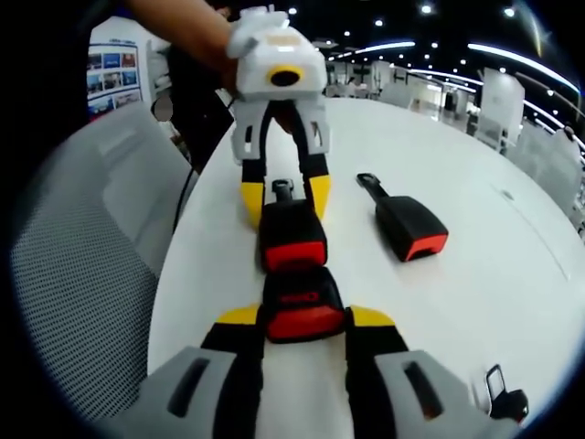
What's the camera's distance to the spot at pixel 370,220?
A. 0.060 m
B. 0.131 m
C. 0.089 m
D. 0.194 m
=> D.
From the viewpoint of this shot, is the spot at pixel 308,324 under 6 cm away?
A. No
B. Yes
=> A.
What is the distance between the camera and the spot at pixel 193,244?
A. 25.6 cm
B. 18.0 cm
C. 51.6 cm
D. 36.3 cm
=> B.
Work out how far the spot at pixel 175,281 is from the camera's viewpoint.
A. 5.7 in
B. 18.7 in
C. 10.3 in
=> A.
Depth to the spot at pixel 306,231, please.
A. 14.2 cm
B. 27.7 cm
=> A.
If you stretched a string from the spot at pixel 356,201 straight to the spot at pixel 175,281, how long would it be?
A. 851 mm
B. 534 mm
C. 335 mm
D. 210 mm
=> D.
